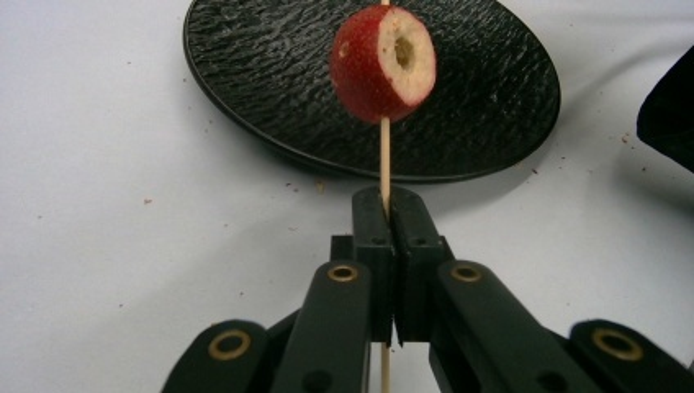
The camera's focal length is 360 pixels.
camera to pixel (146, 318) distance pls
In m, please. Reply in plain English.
About 0.120 metres from the camera.

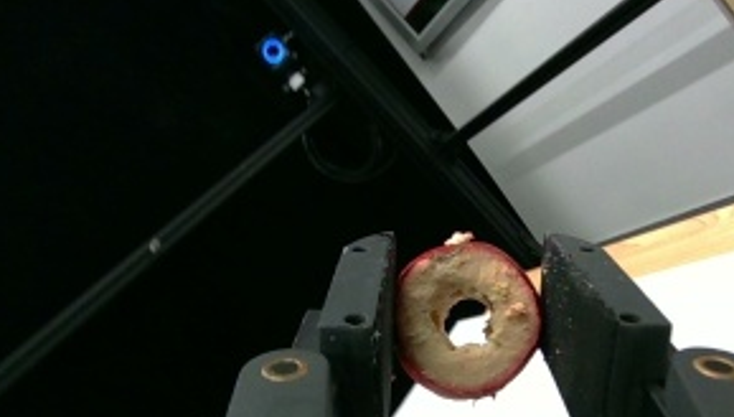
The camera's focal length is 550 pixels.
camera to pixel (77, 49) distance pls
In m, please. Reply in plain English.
About 1.402 metres from the camera.

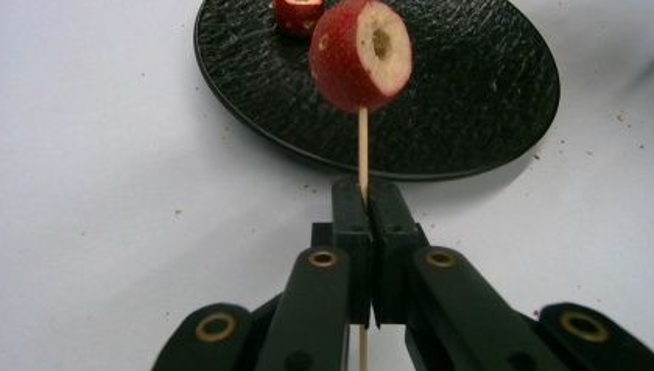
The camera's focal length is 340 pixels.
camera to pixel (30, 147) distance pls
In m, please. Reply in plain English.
About 0.157 metres from the camera.

